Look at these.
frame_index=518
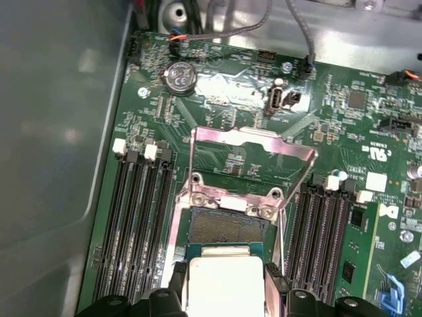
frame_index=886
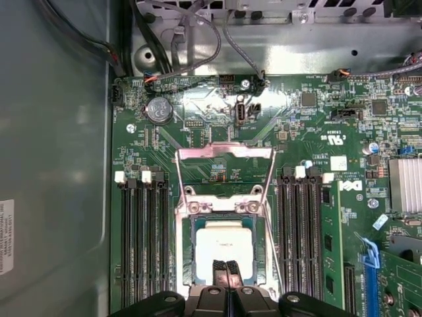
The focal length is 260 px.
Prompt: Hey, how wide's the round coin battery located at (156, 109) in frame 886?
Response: 2.3 centimetres

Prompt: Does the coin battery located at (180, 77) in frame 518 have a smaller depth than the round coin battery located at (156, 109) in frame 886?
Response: Yes

